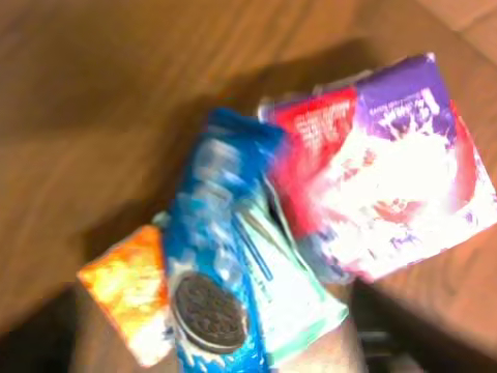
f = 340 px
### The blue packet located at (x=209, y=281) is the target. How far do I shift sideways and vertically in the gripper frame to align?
2 mm to the right, 55 mm down

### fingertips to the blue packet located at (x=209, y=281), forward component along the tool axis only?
~77 mm

